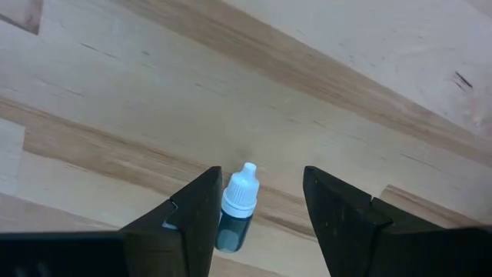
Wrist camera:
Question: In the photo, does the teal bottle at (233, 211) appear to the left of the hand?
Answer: Yes

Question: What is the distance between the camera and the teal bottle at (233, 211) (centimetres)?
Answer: 12.0 centimeters

